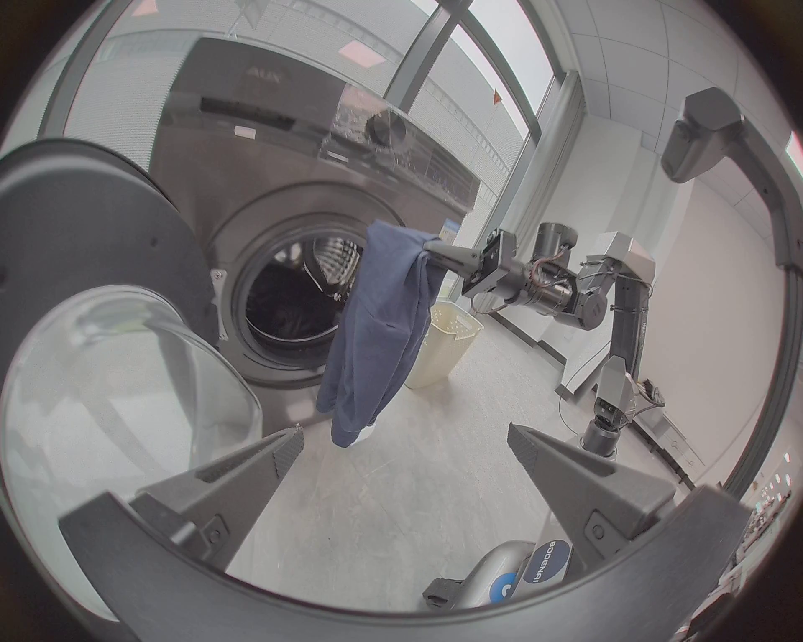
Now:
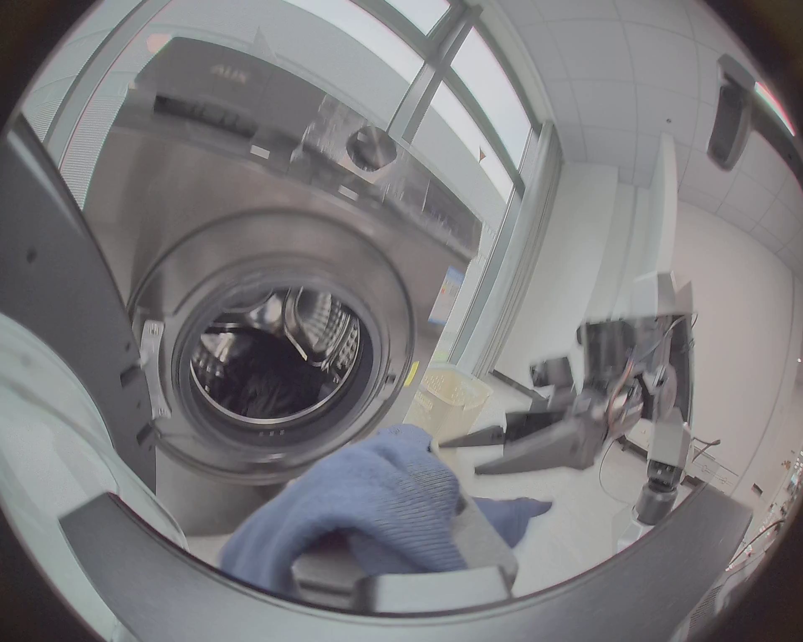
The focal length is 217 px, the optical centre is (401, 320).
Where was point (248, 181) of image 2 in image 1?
[289, 163]
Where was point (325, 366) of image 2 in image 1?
[338, 297]
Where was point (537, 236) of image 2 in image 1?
[549, 184]
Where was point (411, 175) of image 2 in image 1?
[417, 148]
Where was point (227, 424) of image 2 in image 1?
[266, 344]
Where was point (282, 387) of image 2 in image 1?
[303, 315]
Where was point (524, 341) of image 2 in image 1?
hidden
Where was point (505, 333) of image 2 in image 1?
hidden
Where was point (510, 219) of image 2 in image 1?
[523, 163]
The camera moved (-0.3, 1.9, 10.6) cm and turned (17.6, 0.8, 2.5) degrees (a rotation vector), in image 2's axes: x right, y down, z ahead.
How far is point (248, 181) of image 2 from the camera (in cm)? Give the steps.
Match in image 1: (289, 163)
Lens distortion: too large to triangulate
Estimated depth ≈ 16.6 cm
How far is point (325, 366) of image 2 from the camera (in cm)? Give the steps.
Match in image 1: (338, 297)
Lens distortion: small
With the camera's turn undone = (338, 297) rotated by (-17.6, -0.8, -2.5) degrees = (334, 367)
Shift in x = 334 − 325 = 9 px, too small to triangulate
Estimated depth ≈ 65.8 cm
